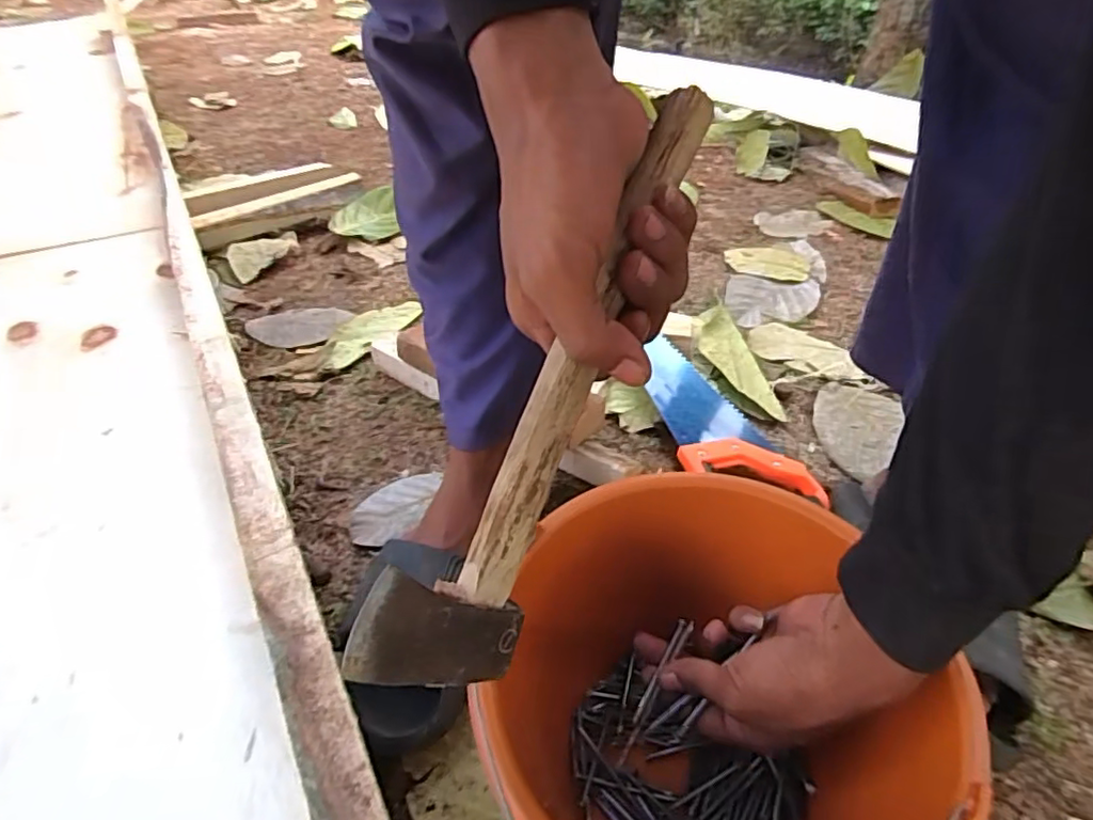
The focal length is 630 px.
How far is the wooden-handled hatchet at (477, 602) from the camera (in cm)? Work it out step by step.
Edge pixels: (704, 92), (405, 687)
Real size ~ 26.6 cm
Size in pixels = sqrt((704 - 405)**2 + (687 - 92)**2) = 666 px
Depth = focal length * real size / size in pixels = 630 * 26.6 / 666 = 25.2 cm
